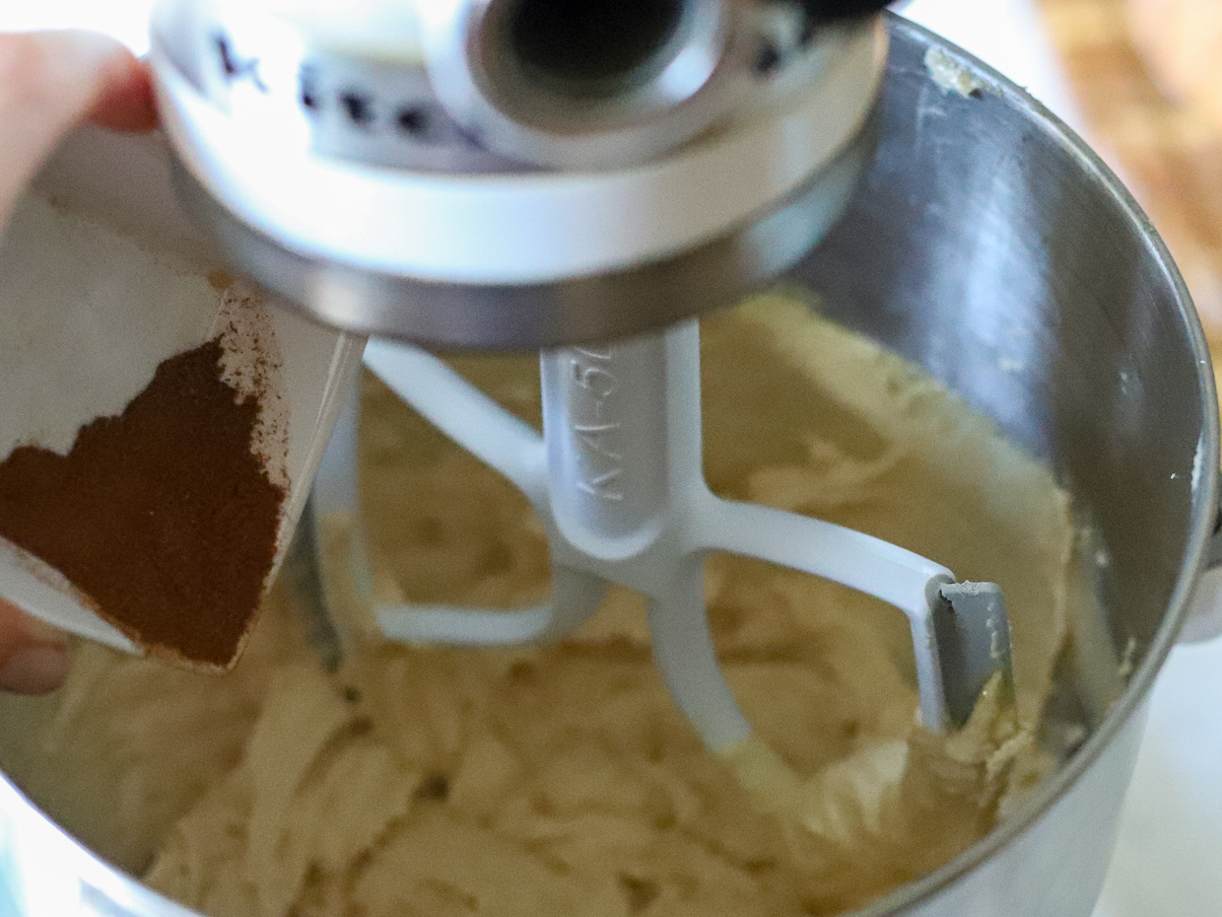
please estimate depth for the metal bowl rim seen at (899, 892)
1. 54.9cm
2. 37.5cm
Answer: 2. 37.5cm
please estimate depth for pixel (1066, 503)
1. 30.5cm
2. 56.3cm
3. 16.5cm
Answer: 2. 56.3cm
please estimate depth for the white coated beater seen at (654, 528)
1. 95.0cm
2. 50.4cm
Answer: 2. 50.4cm
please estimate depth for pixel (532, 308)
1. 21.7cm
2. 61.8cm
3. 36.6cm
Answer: 3. 36.6cm
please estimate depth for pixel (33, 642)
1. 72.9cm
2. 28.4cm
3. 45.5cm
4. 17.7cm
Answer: 3. 45.5cm
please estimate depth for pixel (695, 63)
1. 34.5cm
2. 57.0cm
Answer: 1. 34.5cm
